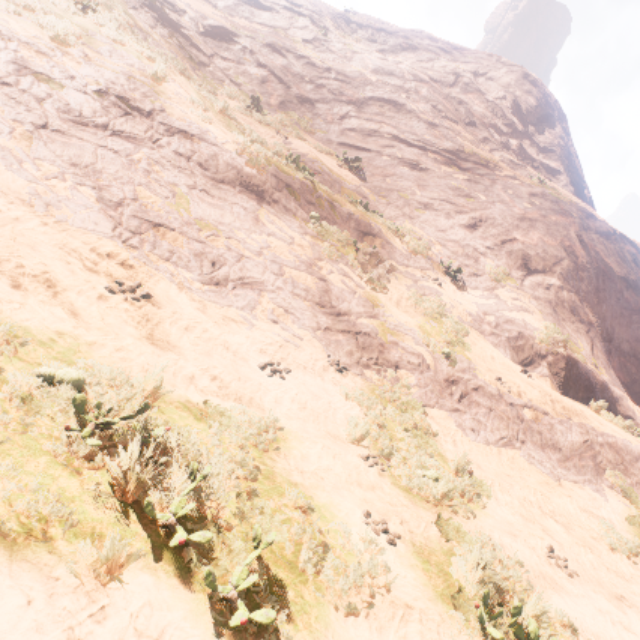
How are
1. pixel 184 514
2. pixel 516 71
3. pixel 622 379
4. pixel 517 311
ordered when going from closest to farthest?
pixel 184 514
pixel 517 311
pixel 622 379
pixel 516 71

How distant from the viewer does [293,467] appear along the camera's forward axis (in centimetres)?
629

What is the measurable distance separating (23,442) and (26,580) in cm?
147

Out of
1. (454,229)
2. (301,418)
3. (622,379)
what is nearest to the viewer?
(301,418)

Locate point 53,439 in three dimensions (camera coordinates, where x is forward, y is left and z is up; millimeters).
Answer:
(4508, 2365, -1066)

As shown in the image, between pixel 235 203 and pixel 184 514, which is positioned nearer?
pixel 184 514

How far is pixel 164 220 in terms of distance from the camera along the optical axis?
33.5ft

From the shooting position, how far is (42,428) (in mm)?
4638

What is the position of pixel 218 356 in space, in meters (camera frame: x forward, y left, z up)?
(8.11, 1.65, -0.60)

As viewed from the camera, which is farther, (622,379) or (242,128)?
(622,379)

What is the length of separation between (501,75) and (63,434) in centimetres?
4138

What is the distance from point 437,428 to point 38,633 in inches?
323

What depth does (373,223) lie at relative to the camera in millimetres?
15420

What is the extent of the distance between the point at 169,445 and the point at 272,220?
836 cm

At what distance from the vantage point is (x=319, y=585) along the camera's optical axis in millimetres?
4511

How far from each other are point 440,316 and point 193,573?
10.5m

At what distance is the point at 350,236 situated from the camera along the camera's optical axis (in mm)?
14614

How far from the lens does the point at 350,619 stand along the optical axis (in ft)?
14.2

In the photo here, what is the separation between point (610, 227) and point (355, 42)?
20906 millimetres

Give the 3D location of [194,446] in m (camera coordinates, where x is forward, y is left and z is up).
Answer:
(5.18, 1.30, -1.33)

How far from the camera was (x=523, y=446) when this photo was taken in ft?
36.1

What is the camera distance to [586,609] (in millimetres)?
6657

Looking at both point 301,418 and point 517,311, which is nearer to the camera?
point 301,418
